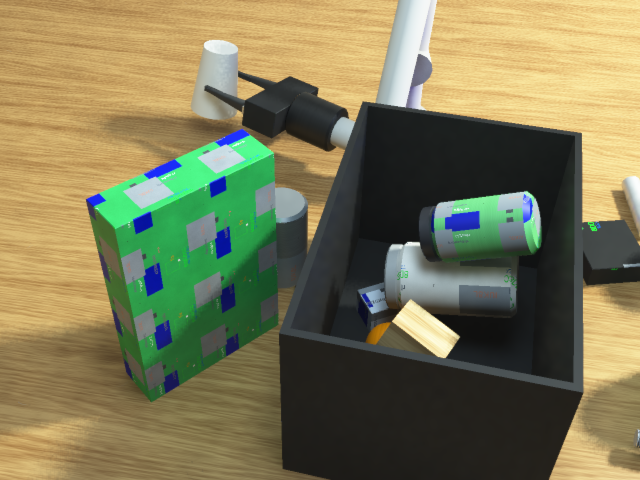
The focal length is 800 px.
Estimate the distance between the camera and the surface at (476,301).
894mm.
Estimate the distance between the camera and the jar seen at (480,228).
834mm.
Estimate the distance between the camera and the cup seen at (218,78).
1210mm.
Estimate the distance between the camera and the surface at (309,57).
1476mm.
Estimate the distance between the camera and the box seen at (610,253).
1059mm.
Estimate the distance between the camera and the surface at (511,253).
839mm.
